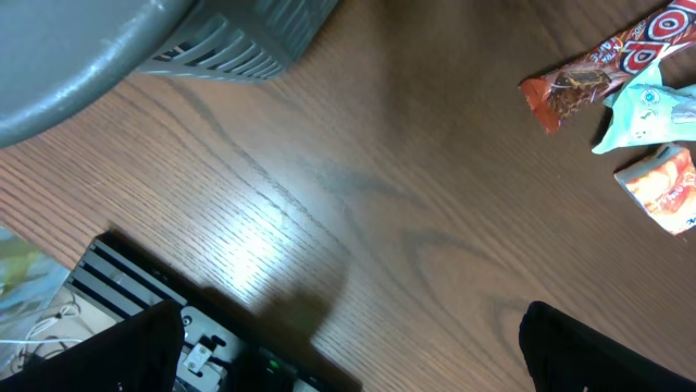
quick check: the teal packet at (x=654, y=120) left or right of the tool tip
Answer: right
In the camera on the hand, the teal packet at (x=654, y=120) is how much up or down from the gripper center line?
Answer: up 3 millimeters
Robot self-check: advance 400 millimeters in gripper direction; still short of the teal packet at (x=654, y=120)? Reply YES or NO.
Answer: NO
